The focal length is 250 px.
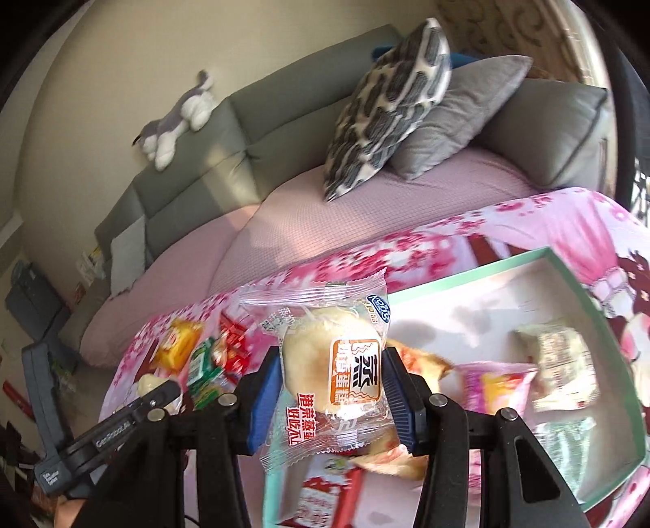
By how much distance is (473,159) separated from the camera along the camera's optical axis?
38.5cm

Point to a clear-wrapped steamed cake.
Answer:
(331, 375)

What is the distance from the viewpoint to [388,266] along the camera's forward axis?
0.302 m

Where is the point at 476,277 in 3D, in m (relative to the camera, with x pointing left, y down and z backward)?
(-0.141, -0.009, -0.211)

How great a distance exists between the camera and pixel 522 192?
1.008ft

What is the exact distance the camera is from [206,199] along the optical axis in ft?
3.039

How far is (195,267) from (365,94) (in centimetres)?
63.8

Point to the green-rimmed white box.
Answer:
(585, 300)

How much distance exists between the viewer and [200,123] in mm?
808

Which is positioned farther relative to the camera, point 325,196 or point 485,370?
point 325,196

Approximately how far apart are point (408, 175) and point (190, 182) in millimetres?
992

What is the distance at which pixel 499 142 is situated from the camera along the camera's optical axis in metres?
0.353

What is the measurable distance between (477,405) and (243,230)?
659 mm

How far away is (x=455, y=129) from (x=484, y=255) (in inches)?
11.15

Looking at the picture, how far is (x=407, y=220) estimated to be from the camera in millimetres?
365

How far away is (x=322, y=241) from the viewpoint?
43.3 centimetres

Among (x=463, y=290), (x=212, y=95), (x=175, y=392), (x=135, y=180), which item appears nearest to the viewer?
(x=175, y=392)

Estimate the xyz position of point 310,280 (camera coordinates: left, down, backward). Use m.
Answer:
(0.026, -0.009, -0.351)

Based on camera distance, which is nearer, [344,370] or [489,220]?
[344,370]
